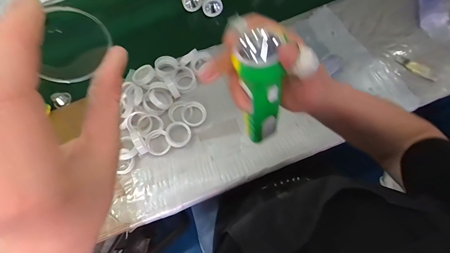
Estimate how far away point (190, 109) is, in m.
0.536
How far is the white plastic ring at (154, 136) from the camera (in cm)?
52.7
